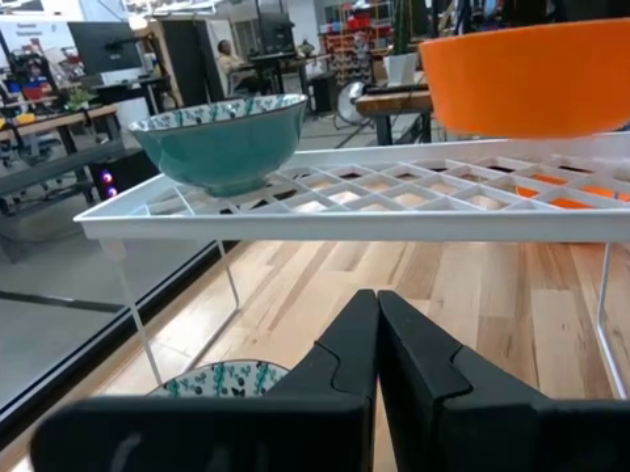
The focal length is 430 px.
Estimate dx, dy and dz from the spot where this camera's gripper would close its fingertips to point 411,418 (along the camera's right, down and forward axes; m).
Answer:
(-0.001, 0.012, -0.037)

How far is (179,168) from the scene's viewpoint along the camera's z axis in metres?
0.27

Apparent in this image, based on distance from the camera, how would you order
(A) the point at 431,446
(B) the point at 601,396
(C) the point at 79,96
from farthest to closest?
(C) the point at 79,96, (B) the point at 601,396, (A) the point at 431,446

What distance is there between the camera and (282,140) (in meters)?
0.29

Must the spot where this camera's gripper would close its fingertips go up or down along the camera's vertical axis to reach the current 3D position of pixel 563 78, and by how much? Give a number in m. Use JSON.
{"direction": "up", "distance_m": 0.088}

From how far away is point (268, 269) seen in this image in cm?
47.9

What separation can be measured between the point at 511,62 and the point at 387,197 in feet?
0.30

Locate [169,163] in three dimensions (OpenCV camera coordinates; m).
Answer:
(-0.090, -0.046, 0.273)

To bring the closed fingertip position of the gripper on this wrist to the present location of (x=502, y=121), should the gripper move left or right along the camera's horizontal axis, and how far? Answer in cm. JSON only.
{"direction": "right", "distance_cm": 6.9}

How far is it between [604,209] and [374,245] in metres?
0.31

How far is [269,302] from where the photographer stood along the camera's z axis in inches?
16.56

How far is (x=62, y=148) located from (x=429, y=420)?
149.66 inches

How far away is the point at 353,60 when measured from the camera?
3.41 metres

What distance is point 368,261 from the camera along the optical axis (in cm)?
45.6

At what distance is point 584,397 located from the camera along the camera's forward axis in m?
0.26

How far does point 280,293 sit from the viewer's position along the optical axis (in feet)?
1.42

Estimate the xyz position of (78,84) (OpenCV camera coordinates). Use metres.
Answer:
(-1.554, -0.997, 2.891)

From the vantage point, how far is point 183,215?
0.827 ft

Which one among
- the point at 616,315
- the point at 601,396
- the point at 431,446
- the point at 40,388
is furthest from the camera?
the point at 40,388

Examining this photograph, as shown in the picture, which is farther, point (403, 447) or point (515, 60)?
point (515, 60)

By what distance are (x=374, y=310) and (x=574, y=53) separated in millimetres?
158

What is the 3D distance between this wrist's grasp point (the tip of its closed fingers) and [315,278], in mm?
337

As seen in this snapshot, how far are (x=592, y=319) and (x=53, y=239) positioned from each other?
3.41 metres

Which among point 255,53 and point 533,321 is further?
point 255,53

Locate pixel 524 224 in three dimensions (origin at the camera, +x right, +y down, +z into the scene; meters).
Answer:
(0.096, -0.005, 0.189)

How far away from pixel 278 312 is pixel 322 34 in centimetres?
384.5

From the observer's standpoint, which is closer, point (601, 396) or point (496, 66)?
point (496, 66)
